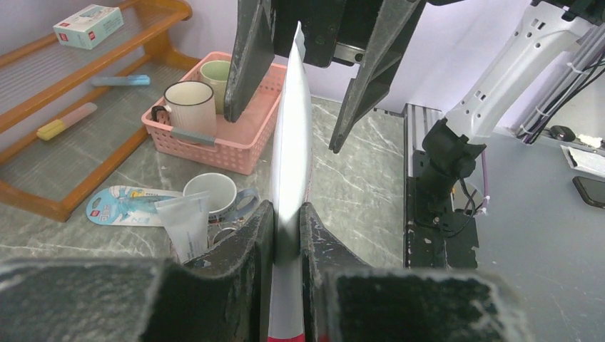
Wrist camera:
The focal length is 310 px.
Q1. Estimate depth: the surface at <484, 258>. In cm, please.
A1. 50.6 cm.

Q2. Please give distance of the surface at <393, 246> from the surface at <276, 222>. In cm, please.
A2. 42.5 cm.

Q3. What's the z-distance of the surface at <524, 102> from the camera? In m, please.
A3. 0.727 m.

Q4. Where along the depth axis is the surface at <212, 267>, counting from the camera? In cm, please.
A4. 7.3 cm.

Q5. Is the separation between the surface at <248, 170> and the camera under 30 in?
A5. Yes.

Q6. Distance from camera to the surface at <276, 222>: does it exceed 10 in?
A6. No.

